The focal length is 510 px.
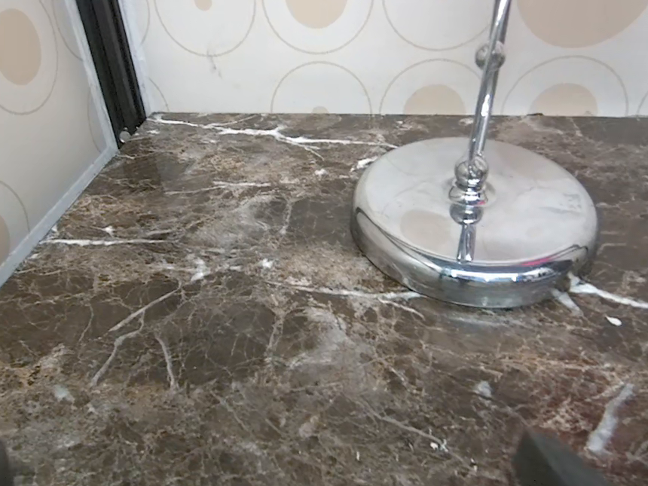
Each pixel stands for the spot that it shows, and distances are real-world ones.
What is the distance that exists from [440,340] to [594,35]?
322 mm

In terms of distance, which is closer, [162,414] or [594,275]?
[162,414]

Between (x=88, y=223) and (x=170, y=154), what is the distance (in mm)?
99

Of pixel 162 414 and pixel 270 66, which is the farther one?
pixel 270 66

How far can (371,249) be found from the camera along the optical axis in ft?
1.03

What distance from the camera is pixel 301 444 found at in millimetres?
236

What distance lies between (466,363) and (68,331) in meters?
0.22

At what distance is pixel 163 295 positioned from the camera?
0.996 ft

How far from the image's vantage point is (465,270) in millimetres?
287

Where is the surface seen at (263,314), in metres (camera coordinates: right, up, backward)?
(-0.036, -0.037, -0.290)

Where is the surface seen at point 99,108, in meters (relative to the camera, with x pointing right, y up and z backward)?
(-0.238, 0.133, -0.499)

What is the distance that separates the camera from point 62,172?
0.45 m

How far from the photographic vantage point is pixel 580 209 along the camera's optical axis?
32.1 centimetres

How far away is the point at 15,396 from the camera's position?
25.3cm

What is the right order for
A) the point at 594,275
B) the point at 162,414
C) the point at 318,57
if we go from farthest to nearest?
the point at 318,57, the point at 594,275, the point at 162,414

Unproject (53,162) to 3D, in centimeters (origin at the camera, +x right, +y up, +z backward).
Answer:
(-24.9, 6.9, -43.3)

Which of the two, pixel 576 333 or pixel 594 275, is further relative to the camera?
pixel 594 275

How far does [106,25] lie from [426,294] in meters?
0.39

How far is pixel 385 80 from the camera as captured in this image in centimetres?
48.6

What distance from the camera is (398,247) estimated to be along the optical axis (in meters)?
0.30

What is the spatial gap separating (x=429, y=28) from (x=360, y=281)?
0.26 meters

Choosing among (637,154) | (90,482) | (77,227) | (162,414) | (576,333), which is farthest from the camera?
(637,154)

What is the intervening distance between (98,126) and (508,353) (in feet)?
1.42
